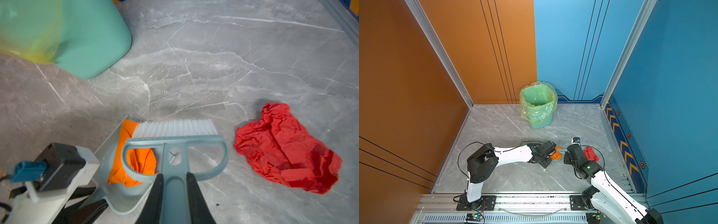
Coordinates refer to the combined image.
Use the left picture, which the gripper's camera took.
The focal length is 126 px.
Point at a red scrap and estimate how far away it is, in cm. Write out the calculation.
Position in the image: (287, 147)
Edge pixels: (264, 178), (309, 133)
Apparent size = sqrt((309 - 264)^2 + (178 - 133)^2) = 64 px
Actual size ≈ 8.4 cm
Depth = focal length * actual size / apparent size = 126 * 8.4 / 64 = 16.5 cm
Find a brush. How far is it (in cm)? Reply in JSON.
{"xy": [174, 141], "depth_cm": 12.0}
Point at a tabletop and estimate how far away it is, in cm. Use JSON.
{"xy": [213, 58], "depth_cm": 26.6}
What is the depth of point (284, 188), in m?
0.17
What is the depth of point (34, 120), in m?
0.35
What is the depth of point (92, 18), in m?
0.24
